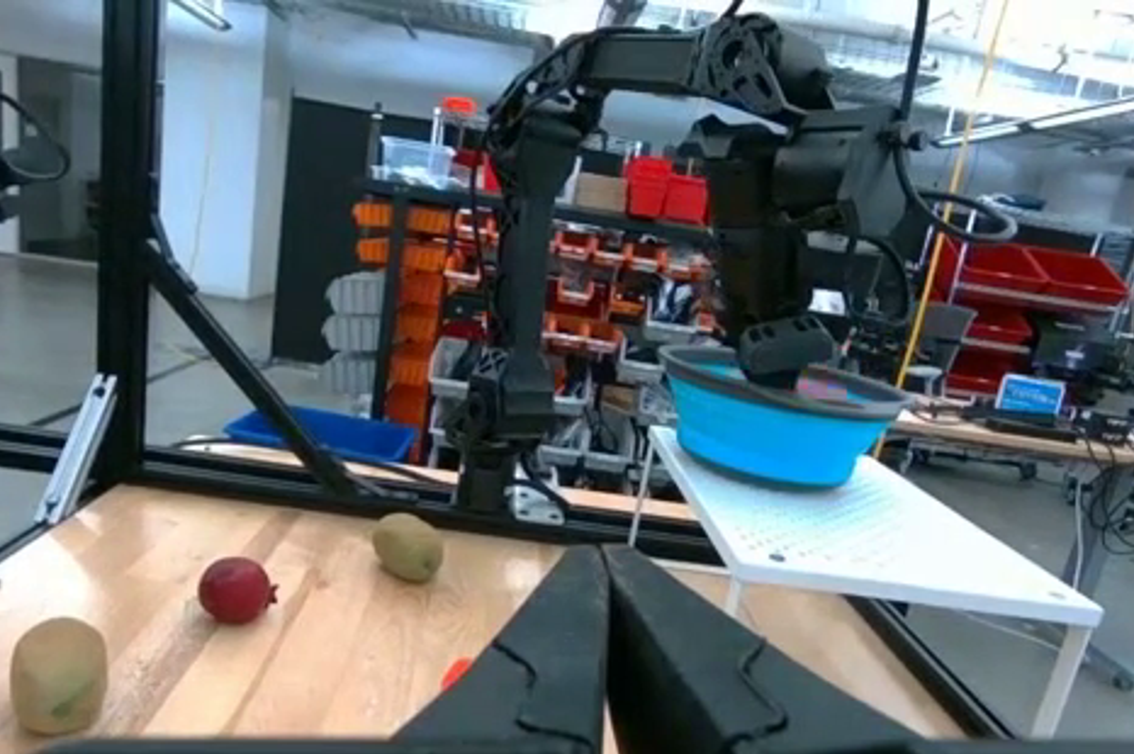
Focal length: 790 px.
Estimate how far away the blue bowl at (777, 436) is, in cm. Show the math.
Actual span ≈ 14.7 cm
Edges: (676, 402), (877, 439)
Span in pixels = √((877 − 676)² + (439 − 402)²) = 204 px
Depth = focal length × actual span ÷ span in pixels = 790 × 14.7 ÷ 204 = 56.9 cm
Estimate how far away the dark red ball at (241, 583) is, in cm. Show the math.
Actual span ≈ 4.5 cm
Edges: (211, 614), (259, 566)
Span in pixels = √((259 − 211)² + (614 − 566)²) = 68 px
Depth = focal length × actual span ÷ span in pixels = 790 × 4.5 ÷ 68 = 52.3 cm
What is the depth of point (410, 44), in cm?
481.4
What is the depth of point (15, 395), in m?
3.220
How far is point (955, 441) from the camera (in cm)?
224.7
